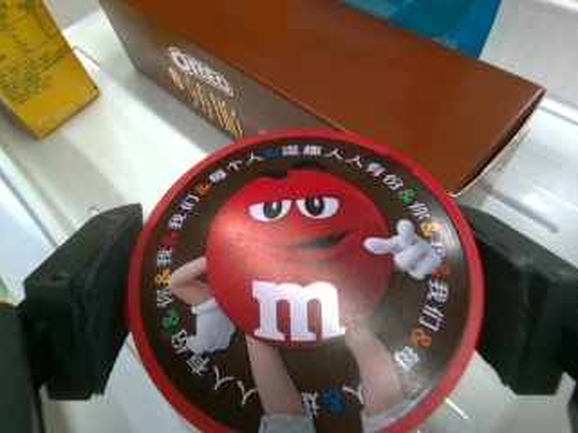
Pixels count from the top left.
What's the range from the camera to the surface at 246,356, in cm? ~6.3 cm
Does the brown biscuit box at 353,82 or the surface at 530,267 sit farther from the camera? The brown biscuit box at 353,82
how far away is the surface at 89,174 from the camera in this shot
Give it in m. ~0.184 m
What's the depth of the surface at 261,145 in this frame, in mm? ~82 mm
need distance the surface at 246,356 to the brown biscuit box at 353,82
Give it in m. ~0.092 m
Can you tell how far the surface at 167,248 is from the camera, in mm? ~72 mm
